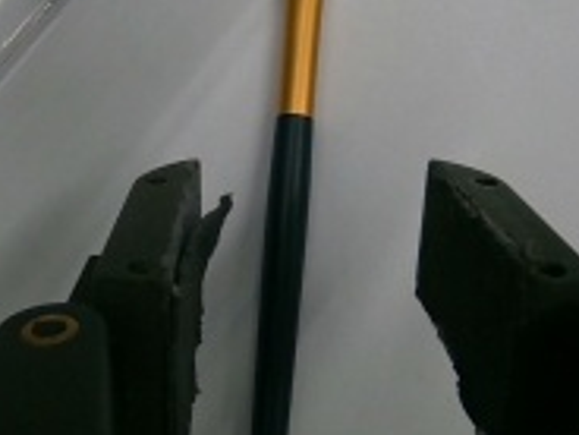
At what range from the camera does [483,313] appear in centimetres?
8.3

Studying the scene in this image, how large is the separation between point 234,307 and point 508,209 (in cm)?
6.5

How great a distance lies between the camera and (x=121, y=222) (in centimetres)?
8.4

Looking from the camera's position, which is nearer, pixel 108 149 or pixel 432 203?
pixel 432 203

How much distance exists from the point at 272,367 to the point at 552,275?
68 millimetres

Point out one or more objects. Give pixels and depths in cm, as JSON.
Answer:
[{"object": "thin make-up brush", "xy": [300, 64], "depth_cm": 13.7}]

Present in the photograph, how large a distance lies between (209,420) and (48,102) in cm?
7.1

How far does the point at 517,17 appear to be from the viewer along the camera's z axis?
0.489 feet

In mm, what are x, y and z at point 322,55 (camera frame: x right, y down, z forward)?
(7, -34, 143)

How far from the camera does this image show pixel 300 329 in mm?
138

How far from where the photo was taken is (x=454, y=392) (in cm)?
14.0

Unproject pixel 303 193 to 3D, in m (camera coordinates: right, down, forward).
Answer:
(0.003, -0.005, 0.136)

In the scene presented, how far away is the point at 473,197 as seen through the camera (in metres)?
0.090

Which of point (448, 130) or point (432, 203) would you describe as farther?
point (448, 130)

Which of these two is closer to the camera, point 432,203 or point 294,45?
point 432,203

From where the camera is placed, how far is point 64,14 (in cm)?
13.7

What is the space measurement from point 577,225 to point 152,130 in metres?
0.091

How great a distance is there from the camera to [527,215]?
0.085 metres
